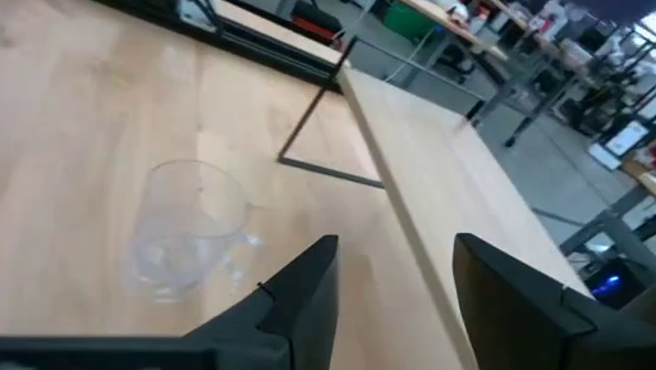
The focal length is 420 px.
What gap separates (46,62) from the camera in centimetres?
42.5

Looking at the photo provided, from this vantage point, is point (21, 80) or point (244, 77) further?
point (244, 77)

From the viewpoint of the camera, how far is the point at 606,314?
0.199 feet

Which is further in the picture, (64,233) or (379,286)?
(379,286)

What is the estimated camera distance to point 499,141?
3.67 metres

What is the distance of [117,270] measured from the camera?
314 millimetres

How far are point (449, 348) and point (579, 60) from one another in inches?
150.69

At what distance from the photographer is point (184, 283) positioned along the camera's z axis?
321 mm

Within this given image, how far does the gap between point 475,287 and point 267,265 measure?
0.32 metres

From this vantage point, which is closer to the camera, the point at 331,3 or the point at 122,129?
the point at 122,129

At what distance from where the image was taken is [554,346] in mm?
59

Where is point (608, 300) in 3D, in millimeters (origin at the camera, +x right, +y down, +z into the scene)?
(1478, 608, 2073)

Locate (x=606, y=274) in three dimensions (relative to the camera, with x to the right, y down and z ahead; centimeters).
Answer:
(149.6, 48.1, 210.8)

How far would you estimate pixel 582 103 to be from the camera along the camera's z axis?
438.6 centimetres

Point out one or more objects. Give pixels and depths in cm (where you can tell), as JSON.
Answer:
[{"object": "clear glass", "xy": [186, 236]}, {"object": "shelf", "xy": [458, 191], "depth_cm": 36.1}]

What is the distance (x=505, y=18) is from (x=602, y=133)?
1.93m

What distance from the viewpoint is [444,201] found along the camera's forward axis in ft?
1.10

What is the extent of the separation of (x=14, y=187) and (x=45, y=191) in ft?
0.06
